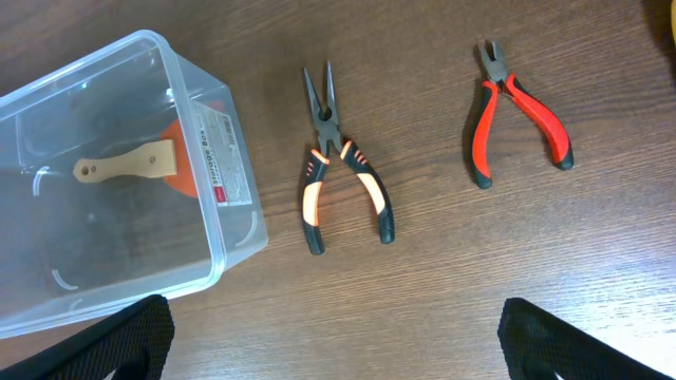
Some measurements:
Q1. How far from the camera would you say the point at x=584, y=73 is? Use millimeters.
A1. 254 millimeters

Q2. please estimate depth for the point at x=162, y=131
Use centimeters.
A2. 34.6 centimeters

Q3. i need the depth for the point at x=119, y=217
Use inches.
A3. 14.5 inches

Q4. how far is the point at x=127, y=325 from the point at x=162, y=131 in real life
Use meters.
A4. 0.313 meters

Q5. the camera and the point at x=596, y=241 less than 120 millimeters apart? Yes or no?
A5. No

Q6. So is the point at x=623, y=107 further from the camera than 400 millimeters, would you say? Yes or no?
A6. No

